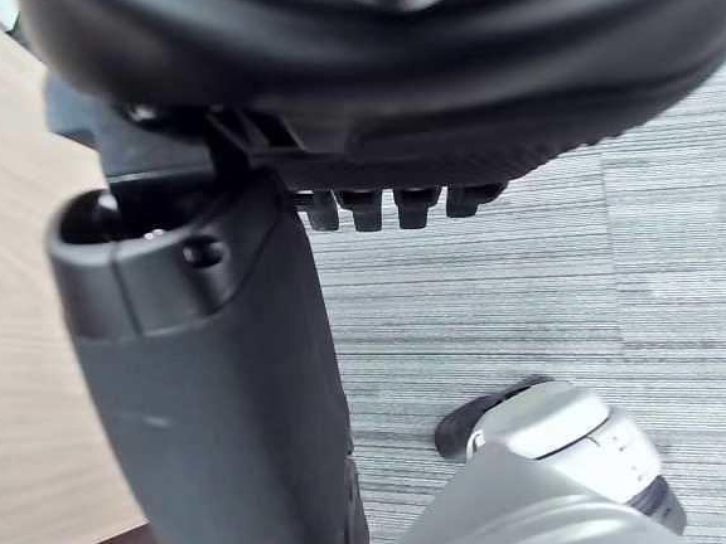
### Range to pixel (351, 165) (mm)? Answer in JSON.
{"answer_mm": 67}

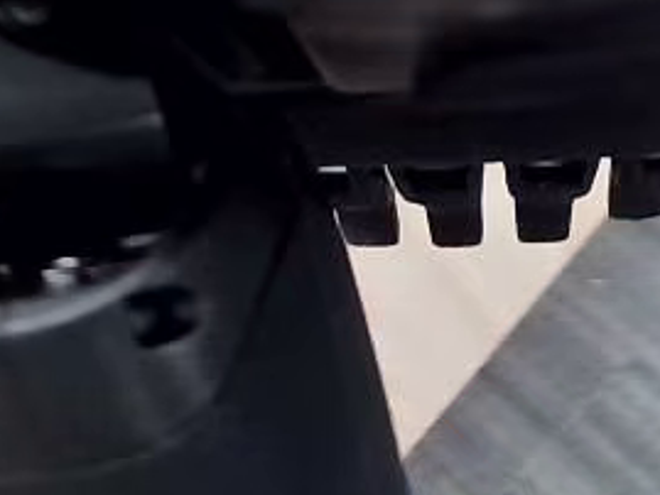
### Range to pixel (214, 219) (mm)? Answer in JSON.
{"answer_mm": 57}

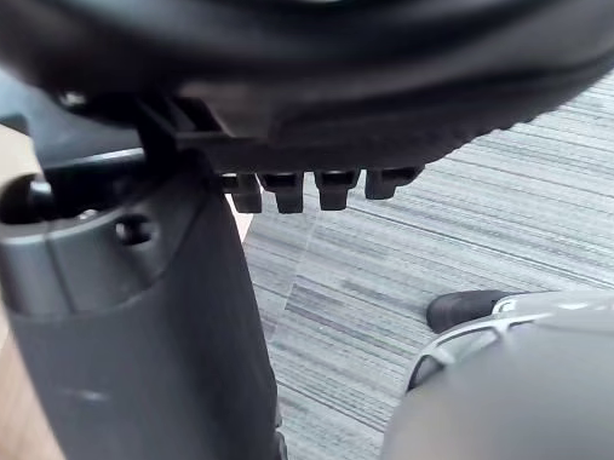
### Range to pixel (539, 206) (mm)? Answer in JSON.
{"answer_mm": 539}

